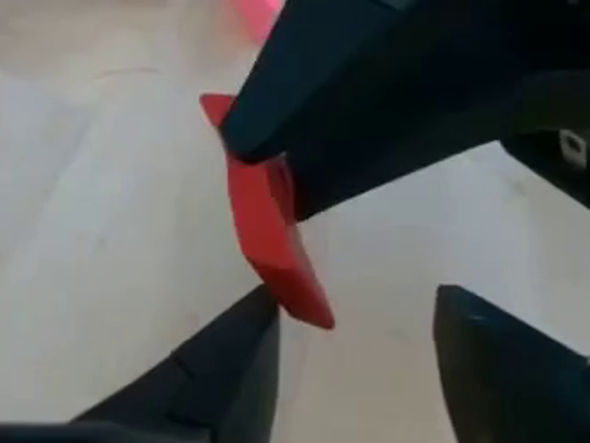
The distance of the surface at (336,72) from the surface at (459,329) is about 4.7 centimeters.
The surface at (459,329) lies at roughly 8.6 centimeters from the camera.
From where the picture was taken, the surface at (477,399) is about 8.1 centimeters away.
